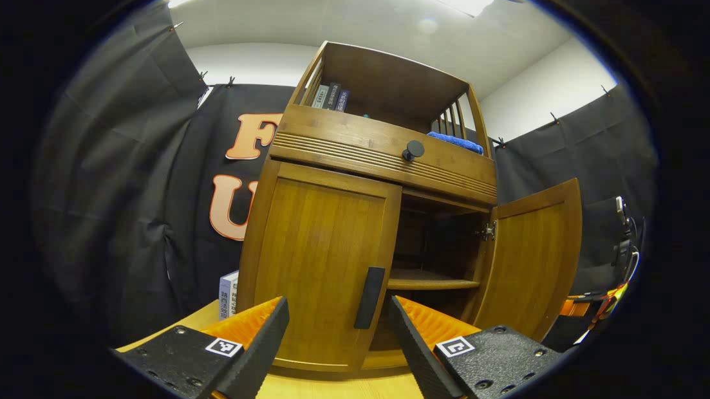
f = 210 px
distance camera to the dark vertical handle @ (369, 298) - 32.9 centimeters
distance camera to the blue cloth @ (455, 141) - 51.2 centimeters
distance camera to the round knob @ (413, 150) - 39.7 centimeters
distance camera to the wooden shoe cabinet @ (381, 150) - 42.4 centimeters
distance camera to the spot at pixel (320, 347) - 32.1 centimeters
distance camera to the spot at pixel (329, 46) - 57.0 centimeters
